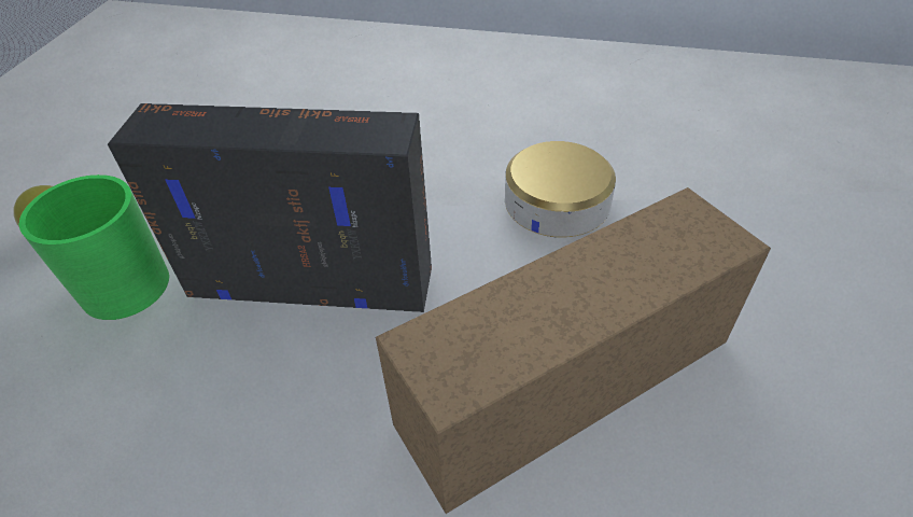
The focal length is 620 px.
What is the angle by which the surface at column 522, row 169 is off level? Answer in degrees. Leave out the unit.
0
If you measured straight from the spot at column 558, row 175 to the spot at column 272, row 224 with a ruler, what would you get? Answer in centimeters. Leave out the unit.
21.7
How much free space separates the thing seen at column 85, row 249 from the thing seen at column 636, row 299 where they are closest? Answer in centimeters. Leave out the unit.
20.3
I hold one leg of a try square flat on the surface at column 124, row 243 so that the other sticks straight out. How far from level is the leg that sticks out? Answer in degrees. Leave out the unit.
2
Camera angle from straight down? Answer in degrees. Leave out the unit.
44
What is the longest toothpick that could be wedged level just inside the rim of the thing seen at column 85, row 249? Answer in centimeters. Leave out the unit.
6.0
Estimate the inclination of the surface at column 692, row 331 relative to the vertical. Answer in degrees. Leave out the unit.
0
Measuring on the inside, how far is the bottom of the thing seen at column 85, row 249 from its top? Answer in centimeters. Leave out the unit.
7.1
